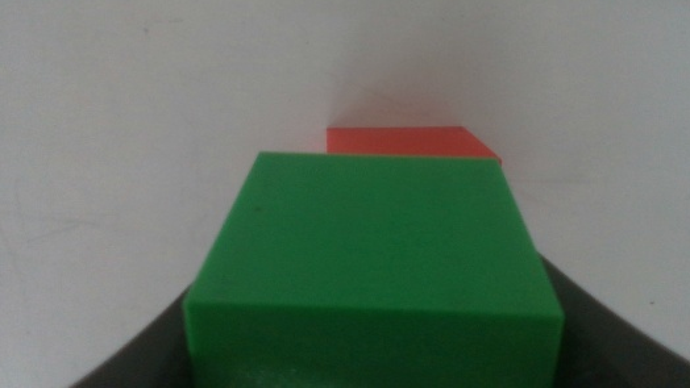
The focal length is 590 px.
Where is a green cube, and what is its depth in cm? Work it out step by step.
Location: (371, 284)
Edges: (202, 270), (543, 270)
Size in pixels = 543 − 202 = 341 px
Real size ≈ 5.3 cm
Distance from the camera = focal length × real size ÷ size in pixels = 590 × 5.3 ÷ 341 = 9.2 cm
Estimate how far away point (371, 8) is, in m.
0.203
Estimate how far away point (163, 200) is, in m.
0.213
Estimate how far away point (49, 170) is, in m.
0.209
